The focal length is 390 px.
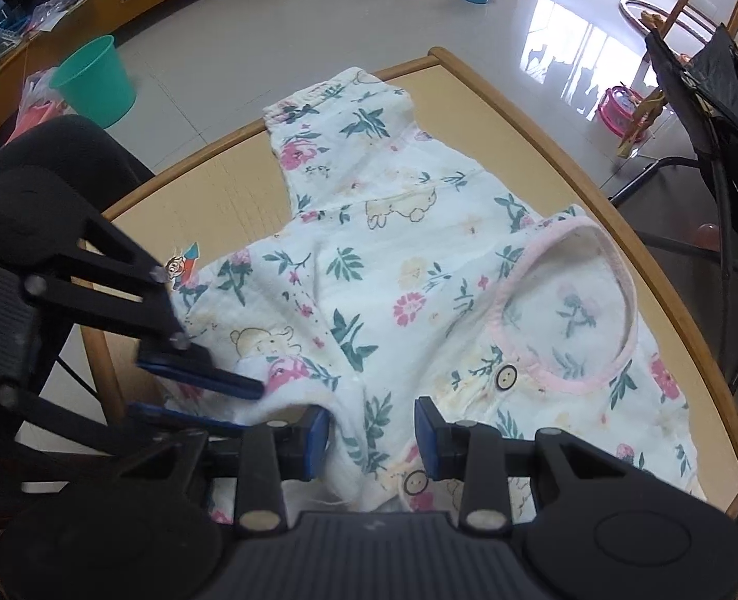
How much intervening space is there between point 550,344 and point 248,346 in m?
0.178

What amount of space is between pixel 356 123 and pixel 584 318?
0.666 ft

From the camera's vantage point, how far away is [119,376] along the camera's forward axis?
21.8 cm

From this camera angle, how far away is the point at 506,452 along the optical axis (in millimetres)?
86

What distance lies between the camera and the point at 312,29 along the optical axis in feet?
3.564

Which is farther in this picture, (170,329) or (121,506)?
(170,329)

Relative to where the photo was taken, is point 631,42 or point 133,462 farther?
point 631,42

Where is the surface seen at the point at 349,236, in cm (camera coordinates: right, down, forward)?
(-1.2, -4.0, 23.8)

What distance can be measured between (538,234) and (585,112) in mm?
1050

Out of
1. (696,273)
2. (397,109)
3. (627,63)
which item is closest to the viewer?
(397,109)

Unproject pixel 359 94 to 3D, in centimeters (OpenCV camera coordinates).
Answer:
(-0.8, -17.1, 28.8)

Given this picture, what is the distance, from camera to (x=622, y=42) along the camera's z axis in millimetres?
1131

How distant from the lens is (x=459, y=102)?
0.970 ft

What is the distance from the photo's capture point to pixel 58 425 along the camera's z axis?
0.091 metres

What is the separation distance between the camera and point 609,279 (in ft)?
0.737

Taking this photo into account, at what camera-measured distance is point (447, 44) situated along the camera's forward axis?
104.1 cm

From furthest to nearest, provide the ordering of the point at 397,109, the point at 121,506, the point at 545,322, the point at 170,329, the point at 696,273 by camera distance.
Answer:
the point at 696,273 > the point at 397,109 > the point at 545,322 > the point at 170,329 > the point at 121,506

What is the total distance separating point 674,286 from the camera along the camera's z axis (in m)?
0.714

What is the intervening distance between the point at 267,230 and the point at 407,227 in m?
0.093

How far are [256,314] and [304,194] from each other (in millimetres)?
90

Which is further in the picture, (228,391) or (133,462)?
(228,391)

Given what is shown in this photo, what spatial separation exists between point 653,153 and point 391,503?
3.969 ft

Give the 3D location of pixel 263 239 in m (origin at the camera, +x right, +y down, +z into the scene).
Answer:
(-0.064, -0.037, 0.228)
